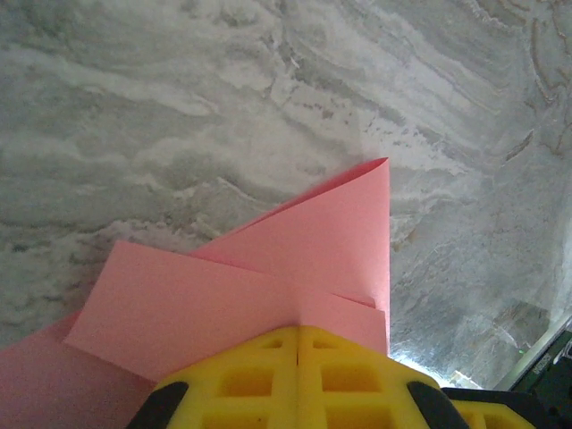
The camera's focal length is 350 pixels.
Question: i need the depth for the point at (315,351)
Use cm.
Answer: The point at (315,351) is at a depth of 7.5 cm.

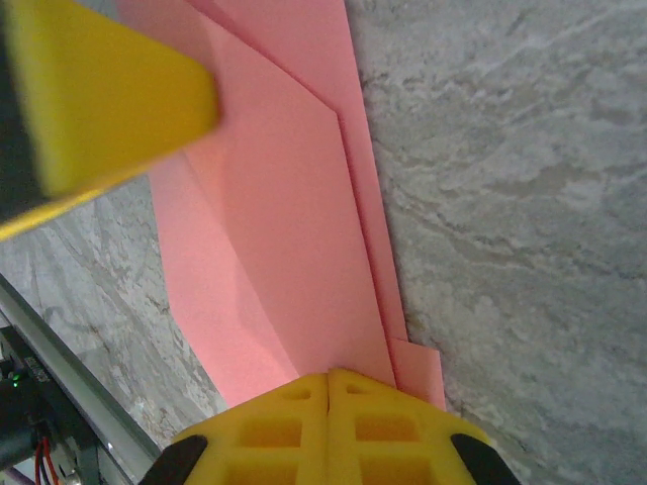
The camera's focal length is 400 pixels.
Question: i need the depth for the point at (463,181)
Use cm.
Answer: The point at (463,181) is at a depth of 6.7 cm.

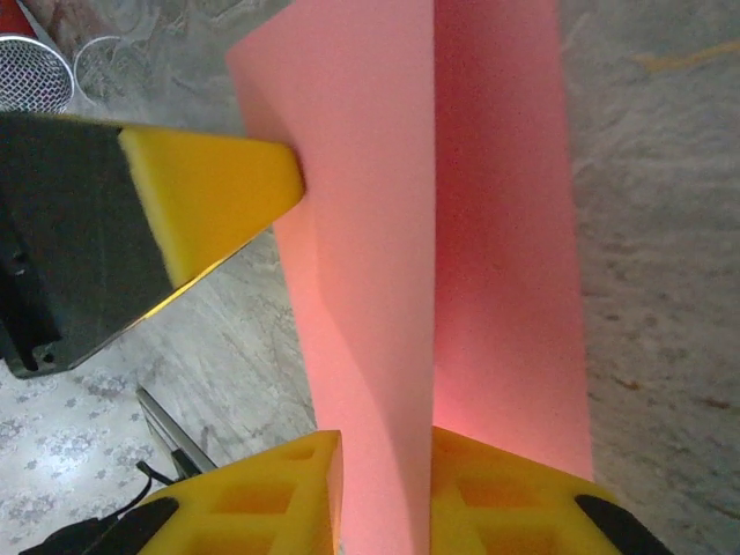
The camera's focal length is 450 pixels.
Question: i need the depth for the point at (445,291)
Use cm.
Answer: The point at (445,291) is at a depth of 9.0 cm.

